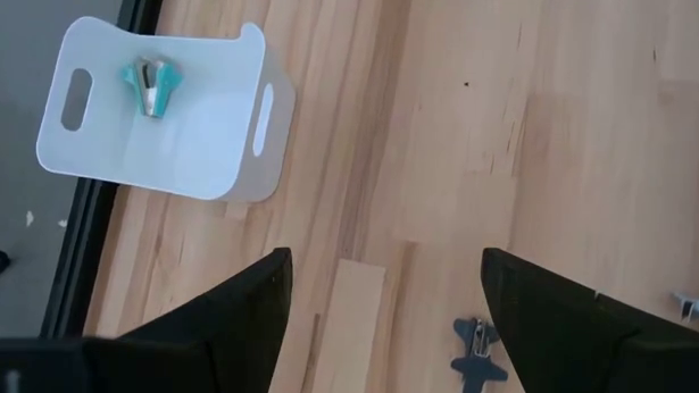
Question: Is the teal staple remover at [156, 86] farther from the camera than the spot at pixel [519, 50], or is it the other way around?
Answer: teal staple remover at [156, 86]

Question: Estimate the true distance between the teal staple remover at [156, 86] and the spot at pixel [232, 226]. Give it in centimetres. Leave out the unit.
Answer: 16.0

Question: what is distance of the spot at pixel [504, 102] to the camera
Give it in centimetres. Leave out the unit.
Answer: 30.6

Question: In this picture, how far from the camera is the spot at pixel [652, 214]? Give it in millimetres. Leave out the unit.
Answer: 268

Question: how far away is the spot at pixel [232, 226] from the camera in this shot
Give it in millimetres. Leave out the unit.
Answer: 351

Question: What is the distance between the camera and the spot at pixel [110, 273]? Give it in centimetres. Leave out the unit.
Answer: 37.8

